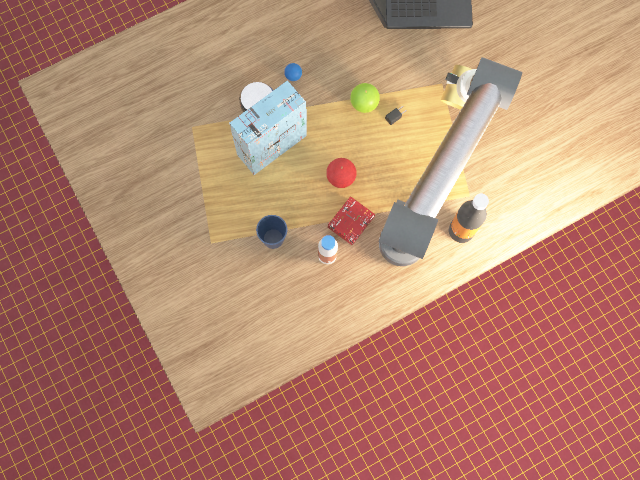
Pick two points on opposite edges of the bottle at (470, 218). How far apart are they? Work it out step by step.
Physical span ≈ 5.5 cm
Edges: (459, 210), (480, 225)
Span in the image = sqrt((480 - 459)^2 + (225 - 210)^2) = 26 px
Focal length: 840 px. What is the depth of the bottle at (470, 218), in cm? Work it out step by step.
Distance = focal length * physical span / span in the image = 840 * 5.5 / 26 = 177.7 cm
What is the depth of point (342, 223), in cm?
189.7
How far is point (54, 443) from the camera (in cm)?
248.2
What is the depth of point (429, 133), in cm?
198.3
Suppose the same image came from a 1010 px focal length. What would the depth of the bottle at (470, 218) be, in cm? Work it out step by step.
Distance = focal length * physical span / span in the image = 1010 * 5.5 / 26 = 213.7 cm
